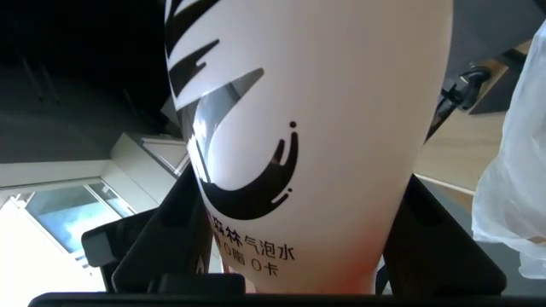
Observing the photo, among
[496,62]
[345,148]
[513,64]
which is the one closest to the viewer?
[345,148]

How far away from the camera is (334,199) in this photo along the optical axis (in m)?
0.065

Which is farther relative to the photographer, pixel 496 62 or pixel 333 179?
pixel 496 62

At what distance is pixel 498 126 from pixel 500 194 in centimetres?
35.6

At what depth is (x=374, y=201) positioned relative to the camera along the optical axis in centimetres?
6.9

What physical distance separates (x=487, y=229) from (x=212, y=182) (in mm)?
365

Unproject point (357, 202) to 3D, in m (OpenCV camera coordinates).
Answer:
(0.021, 0.012, 0.067)

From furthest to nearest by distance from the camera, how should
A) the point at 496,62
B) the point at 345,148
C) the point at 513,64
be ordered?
the point at 496,62, the point at 513,64, the point at 345,148

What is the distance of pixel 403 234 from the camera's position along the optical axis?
0.261 ft

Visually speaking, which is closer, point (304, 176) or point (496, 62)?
point (304, 176)

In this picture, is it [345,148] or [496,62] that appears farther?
[496,62]

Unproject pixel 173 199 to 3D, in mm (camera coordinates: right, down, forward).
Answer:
(-31, 14, 88)

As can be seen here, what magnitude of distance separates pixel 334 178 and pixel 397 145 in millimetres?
16

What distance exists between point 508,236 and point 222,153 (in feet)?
1.200

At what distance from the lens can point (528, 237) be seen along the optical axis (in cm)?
29.0

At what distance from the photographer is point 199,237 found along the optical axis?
0.082 m

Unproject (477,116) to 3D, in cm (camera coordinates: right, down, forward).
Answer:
(55.7, -10.2, 75.1)

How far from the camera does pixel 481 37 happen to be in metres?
0.581

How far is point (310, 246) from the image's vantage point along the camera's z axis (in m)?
0.072

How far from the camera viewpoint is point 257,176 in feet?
0.213

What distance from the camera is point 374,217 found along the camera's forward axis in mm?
72

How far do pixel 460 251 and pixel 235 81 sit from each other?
6.9cm
